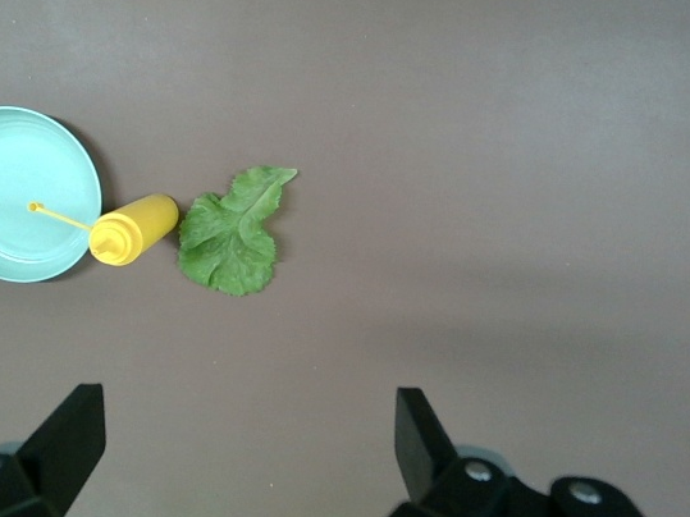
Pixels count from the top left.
Question: Which side would I find the lettuce leaf on relative to my fingers, left or right?
[A] left [B] right
Answer: A

Question: Does the TCP fall short of the lettuce leaf after 51 cm along its heading?
[A] No [B] Yes
Answer: A

